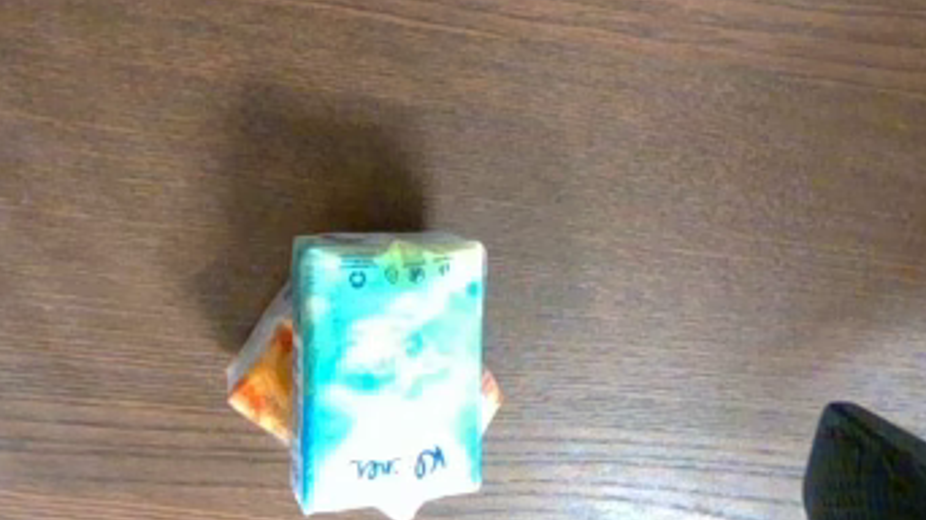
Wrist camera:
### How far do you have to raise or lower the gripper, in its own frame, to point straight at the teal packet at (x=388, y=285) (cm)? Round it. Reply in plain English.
In the gripper's frame, the vertical correction needed to align with the teal packet at (x=388, y=285) is 7cm down.

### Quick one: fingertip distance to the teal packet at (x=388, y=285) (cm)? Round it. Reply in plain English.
The teal packet at (x=388, y=285) is located 14cm from the end effector's fingertips.

